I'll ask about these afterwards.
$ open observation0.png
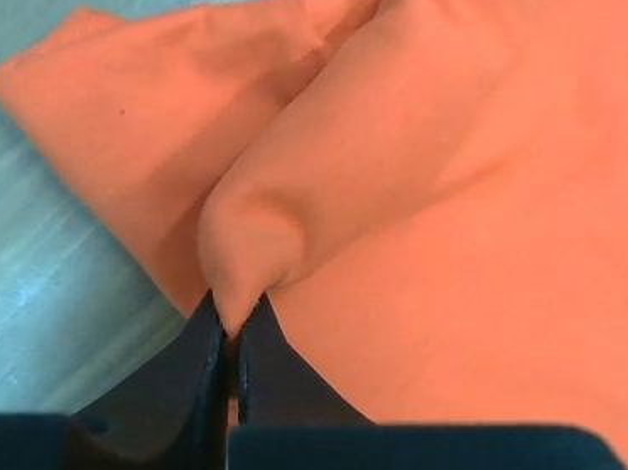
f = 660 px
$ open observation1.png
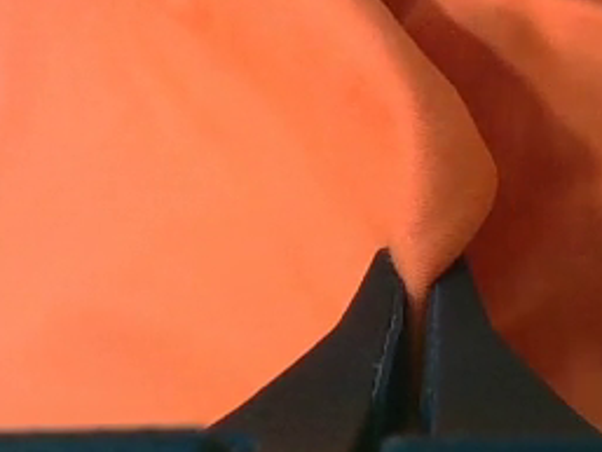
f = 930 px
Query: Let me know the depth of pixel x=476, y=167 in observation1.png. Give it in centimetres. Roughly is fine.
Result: 15 centimeters
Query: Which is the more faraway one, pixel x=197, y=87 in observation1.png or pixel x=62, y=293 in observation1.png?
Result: pixel x=62, y=293 in observation1.png
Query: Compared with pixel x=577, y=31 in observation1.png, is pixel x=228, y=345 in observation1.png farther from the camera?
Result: yep
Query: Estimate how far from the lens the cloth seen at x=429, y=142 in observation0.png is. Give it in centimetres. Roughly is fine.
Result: 18 centimeters
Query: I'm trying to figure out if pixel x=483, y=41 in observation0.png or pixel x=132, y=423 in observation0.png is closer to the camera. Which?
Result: pixel x=132, y=423 in observation0.png
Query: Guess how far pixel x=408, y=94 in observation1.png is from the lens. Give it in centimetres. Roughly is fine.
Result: 15 centimeters
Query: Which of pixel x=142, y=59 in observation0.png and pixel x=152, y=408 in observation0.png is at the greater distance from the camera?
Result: pixel x=142, y=59 in observation0.png
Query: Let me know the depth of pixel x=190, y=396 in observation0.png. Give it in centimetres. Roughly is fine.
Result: 8 centimeters
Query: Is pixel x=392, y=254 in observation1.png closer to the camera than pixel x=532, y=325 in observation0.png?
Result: yep
